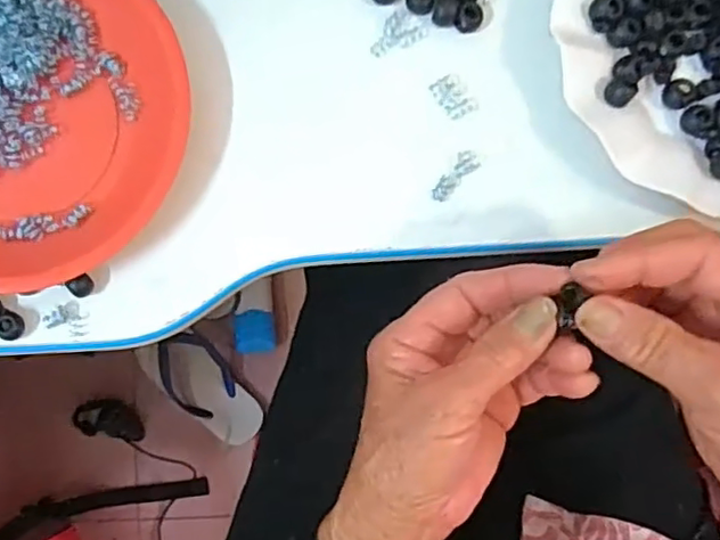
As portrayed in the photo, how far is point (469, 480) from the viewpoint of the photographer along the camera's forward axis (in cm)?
31.3

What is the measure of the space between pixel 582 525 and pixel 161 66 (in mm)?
374

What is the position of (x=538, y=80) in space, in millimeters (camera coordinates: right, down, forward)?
(96, -104, 408)

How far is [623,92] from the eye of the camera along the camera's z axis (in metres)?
0.388

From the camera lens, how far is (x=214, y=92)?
39.2 centimetres

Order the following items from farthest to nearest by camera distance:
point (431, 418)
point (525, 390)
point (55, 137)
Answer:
point (55, 137), point (525, 390), point (431, 418)

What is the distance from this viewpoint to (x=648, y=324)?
0.294 meters

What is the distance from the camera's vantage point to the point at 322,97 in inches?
15.76

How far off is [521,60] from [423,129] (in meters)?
0.068

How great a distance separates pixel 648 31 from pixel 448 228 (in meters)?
0.148

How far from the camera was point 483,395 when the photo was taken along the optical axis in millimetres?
289

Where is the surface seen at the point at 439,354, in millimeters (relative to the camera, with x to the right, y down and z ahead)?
(35, 39, 318)

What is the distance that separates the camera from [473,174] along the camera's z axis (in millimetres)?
392

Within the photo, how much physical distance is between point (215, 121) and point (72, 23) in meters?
0.099

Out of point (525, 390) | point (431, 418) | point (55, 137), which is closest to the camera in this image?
point (431, 418)

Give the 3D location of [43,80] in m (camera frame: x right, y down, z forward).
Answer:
(-0.181, -0.109, 0.376)

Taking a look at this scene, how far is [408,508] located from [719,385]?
0.418 ft

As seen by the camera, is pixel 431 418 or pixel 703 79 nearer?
pixel 431 418

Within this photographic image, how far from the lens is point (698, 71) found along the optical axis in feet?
1.330

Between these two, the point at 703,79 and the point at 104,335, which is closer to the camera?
the point at 104,335

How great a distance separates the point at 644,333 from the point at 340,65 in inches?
8.64

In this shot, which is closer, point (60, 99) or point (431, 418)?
point (431, 418)

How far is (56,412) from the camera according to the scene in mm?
908
